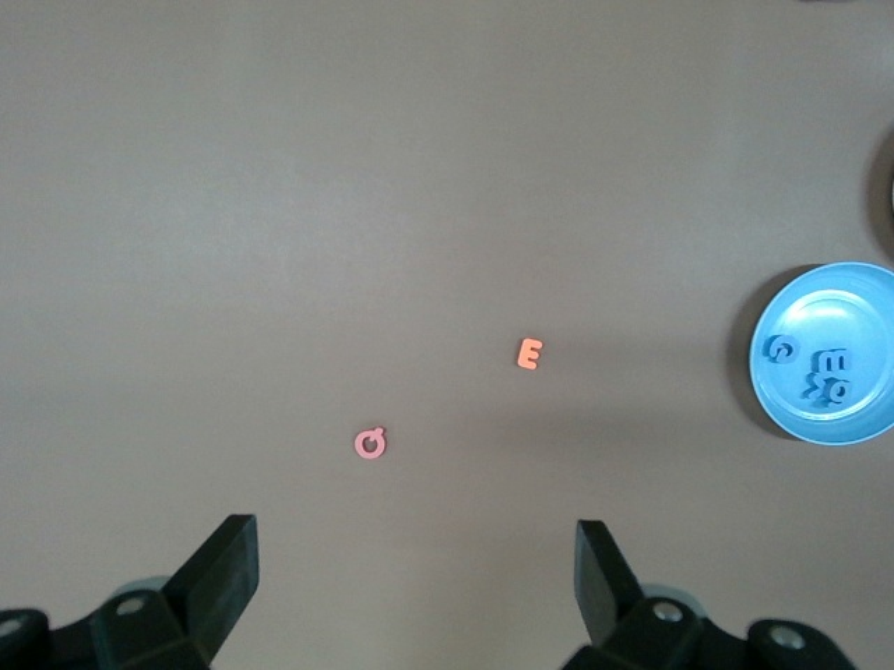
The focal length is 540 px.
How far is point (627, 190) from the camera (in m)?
0.580
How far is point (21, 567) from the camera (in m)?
0.623
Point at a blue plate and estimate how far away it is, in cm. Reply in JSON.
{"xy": [824, 335], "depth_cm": 59.2}
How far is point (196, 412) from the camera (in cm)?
60.4
